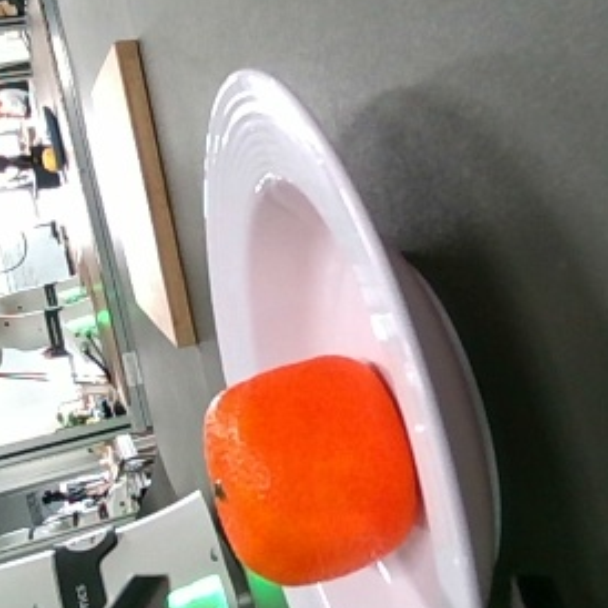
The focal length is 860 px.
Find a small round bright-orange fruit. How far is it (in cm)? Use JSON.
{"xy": [305, 440], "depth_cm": 23.6}
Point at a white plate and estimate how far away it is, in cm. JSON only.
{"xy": [309, 285], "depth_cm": 28.6}
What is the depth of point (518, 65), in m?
0.165
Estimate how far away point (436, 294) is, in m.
0.215
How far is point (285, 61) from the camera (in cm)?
30.4
